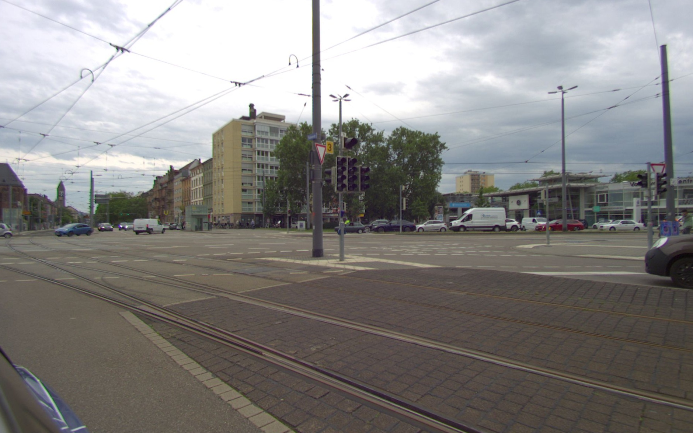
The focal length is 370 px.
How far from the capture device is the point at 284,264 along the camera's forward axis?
11.7 metres

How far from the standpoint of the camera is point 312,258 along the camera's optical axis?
12796 millimetres

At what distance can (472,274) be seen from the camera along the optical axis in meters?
8.88

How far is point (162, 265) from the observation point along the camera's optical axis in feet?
38.0

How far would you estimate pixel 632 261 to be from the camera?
13076mm

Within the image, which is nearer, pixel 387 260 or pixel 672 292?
pixel 672 292

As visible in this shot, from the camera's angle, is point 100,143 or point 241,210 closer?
point 100,143

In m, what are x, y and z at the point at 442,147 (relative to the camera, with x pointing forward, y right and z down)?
(68.30, 17.78, -12.33)

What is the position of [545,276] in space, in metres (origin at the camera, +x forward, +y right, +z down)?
(8.26, 4.40, 1.29)

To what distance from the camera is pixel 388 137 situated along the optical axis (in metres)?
71.7

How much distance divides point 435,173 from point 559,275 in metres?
65.6

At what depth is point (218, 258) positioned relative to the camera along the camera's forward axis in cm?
1427

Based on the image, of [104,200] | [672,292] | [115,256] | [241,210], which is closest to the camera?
[672,292]

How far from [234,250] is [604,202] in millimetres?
65229

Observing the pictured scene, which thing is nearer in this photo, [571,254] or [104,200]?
[571,254]

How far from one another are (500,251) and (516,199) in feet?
212

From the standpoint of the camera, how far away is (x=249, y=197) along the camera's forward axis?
260 feet

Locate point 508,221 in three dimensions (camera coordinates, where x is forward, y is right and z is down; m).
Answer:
(39.51, 17.19, 0.48)

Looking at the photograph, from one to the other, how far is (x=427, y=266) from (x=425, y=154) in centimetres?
5895

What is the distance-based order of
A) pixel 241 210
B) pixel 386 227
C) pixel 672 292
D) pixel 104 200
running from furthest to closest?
pixel 241 210 → pixel 104 200 → pixel 386 227 → pixel 672 292

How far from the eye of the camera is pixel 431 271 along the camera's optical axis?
9529mm

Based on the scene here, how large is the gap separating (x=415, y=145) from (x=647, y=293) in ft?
206

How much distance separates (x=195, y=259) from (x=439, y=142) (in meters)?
60.8
